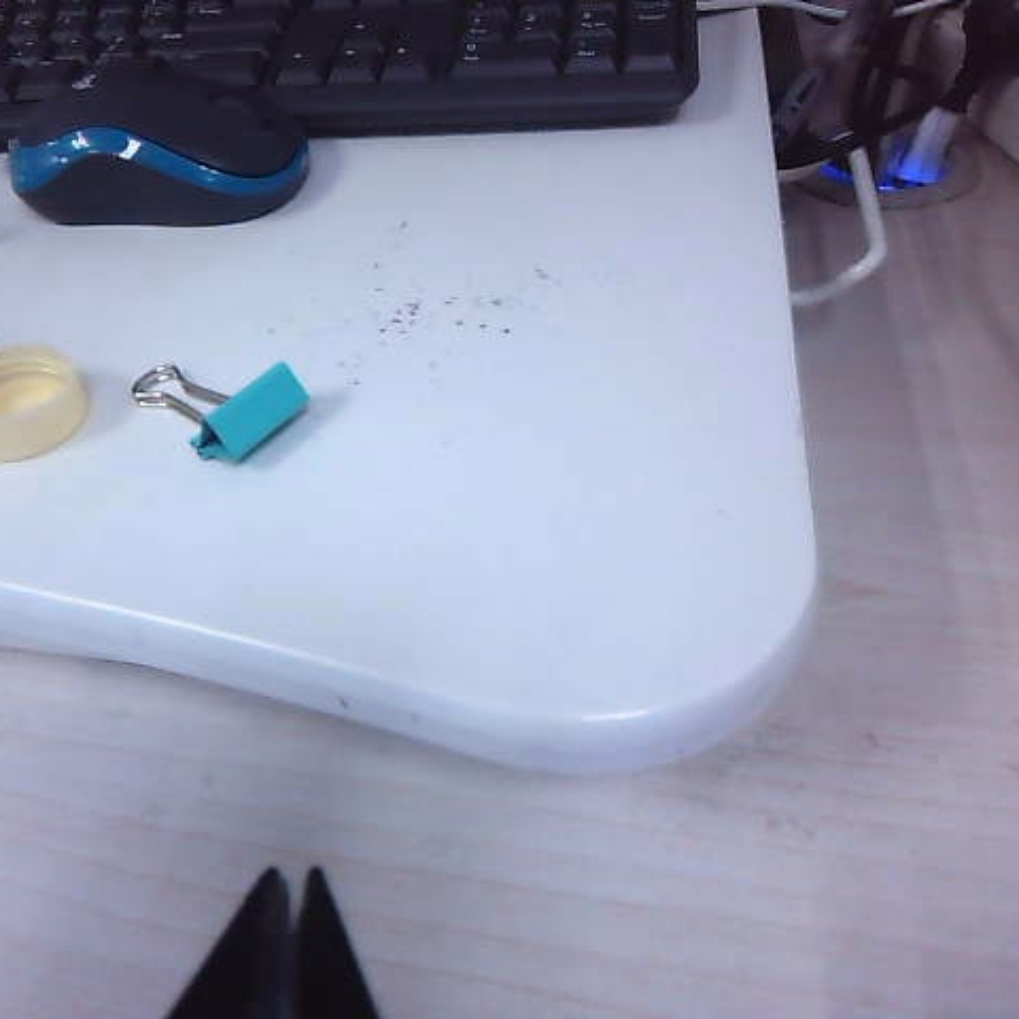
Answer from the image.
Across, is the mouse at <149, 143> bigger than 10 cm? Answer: No.
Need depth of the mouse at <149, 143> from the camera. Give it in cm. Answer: 29.7
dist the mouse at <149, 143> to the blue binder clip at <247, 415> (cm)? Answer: 12.4
